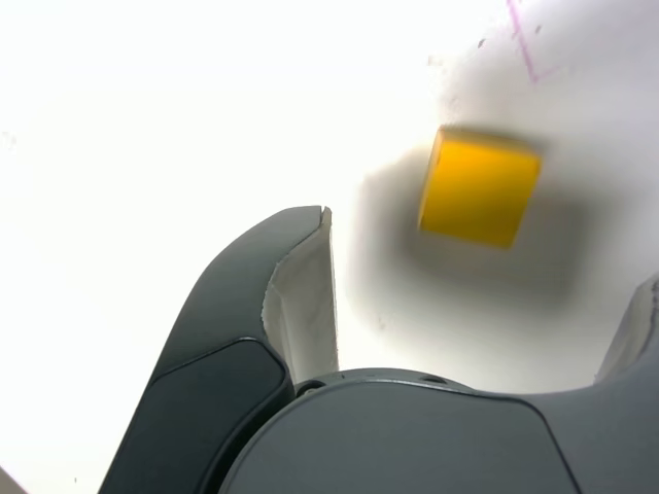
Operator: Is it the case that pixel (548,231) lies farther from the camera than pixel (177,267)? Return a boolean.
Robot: False
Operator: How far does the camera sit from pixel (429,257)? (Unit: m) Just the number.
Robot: 0.222
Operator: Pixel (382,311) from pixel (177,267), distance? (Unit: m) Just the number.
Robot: 0.135
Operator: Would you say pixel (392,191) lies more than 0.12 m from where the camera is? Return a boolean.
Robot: True
